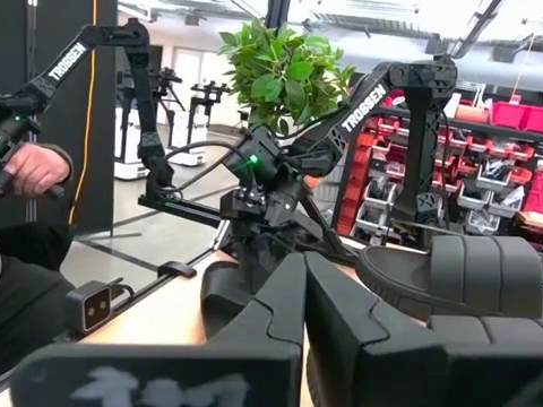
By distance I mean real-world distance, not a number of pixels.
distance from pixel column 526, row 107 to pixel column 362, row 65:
250.4 centimeters
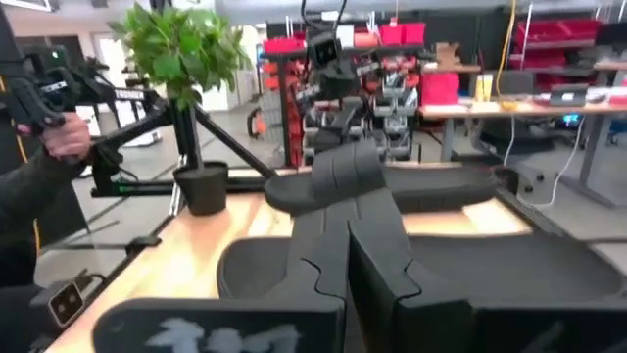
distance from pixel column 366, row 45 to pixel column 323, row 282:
205.6 centimeters
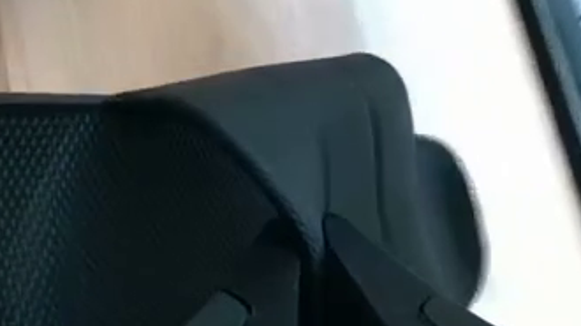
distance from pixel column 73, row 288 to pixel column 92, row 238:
1.1 centimeters
